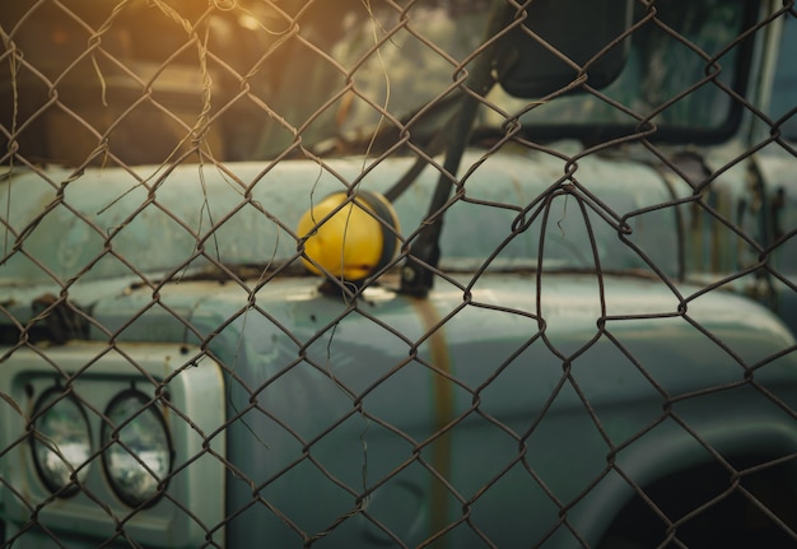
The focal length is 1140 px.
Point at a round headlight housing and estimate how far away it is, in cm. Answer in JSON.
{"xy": [136, 449], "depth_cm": 146.8}
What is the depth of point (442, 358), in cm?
149.7
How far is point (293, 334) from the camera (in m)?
1.456
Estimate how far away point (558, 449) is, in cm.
154.5
